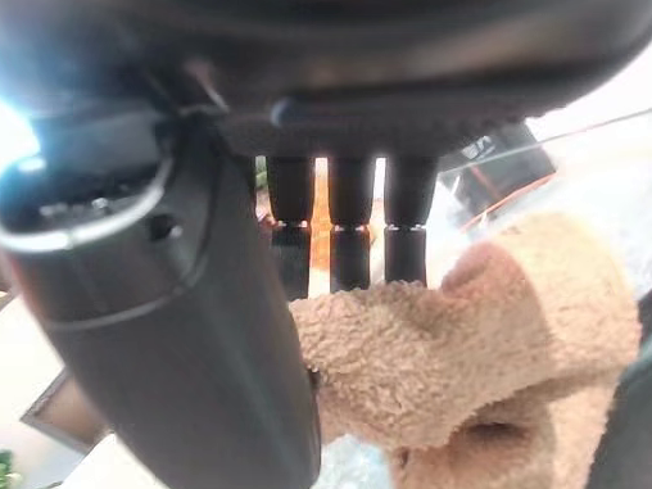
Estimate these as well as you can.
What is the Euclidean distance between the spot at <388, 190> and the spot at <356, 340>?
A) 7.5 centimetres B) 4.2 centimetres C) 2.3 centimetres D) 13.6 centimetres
A
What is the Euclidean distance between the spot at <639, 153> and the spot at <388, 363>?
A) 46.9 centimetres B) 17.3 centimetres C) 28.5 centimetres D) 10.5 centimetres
C
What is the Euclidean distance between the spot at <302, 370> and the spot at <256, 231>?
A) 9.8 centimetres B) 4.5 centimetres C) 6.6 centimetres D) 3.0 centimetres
D
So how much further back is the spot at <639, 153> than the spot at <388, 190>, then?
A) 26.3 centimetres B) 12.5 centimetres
B
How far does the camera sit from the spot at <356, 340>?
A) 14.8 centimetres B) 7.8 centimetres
B
